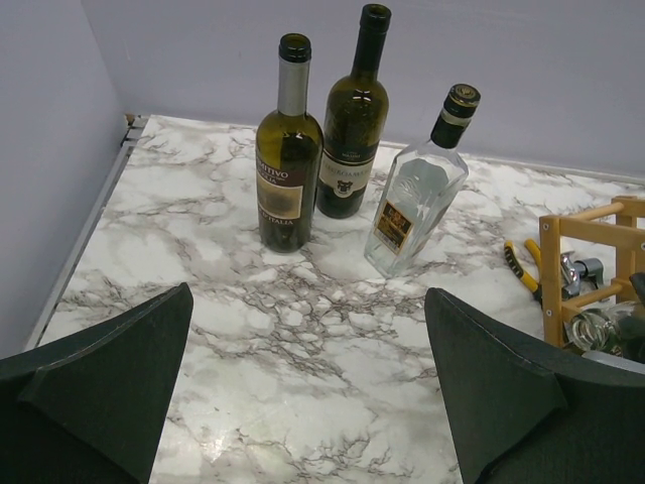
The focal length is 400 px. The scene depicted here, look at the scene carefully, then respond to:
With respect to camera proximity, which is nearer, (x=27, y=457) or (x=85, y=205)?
(x=27, y=457)

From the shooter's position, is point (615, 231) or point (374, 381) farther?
point (374, 381)

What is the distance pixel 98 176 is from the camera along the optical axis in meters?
0.62

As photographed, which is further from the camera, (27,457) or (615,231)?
(615,231)

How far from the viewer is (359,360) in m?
0.49

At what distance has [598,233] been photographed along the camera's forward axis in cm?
39.2

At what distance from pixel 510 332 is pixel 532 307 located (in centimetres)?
52.9

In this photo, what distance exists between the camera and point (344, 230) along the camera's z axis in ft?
1.96

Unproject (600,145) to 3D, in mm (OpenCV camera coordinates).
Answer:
(494, -182, 703)

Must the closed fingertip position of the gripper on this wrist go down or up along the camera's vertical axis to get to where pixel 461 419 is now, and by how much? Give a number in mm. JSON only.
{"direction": "down", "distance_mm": 31}

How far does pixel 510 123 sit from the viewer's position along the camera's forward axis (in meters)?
0.68

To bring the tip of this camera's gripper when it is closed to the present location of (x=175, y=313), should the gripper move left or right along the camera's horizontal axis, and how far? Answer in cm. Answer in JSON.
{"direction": "left", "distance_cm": 4.4}

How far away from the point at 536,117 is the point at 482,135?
0.294 ft

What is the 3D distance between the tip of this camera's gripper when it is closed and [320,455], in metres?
0.35

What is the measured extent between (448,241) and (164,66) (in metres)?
0.53

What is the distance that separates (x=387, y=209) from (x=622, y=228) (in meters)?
0.23

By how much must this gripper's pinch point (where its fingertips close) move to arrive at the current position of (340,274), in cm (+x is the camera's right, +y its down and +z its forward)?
(2.7, 2.0, 40.5)

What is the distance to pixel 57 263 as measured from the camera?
1.745ft

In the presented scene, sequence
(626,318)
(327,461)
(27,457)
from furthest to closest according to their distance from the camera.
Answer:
(327,461), (626,318), (27,457)

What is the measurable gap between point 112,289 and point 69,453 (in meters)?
0.48

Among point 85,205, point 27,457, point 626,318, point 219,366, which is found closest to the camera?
point 27,457

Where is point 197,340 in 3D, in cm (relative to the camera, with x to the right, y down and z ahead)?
(-15.7, 11.4, 48.1)

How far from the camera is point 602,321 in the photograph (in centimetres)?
36.7

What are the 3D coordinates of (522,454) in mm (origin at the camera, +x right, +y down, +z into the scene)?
(39, 41, 78)

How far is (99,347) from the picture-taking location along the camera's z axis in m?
0.09

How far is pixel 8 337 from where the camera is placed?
1.501 feet

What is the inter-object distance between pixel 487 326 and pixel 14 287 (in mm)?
548
